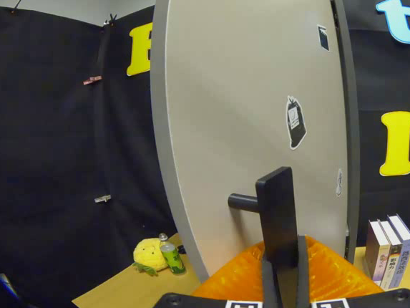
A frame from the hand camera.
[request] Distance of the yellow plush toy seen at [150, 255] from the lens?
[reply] around 77.9 cm
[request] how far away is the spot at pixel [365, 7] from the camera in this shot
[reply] around 62.1 cm
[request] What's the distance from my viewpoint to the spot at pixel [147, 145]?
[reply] around 112.7 cm
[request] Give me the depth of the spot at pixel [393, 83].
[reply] around 66.3 cm
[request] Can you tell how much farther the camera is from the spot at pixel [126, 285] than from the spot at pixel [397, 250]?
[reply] around 34.0 cm
